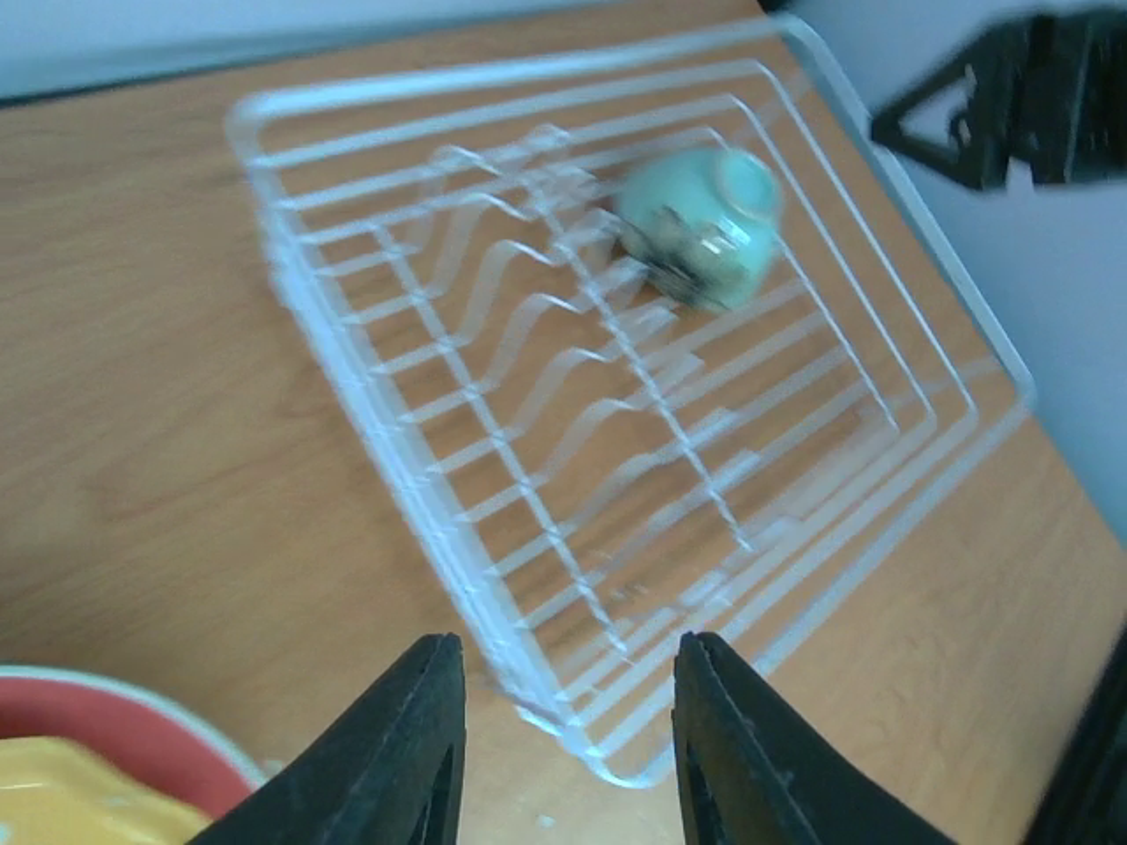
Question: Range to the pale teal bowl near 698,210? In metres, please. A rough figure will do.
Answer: 0.43 m

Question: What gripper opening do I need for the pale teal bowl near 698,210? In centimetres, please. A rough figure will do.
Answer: 10 cm

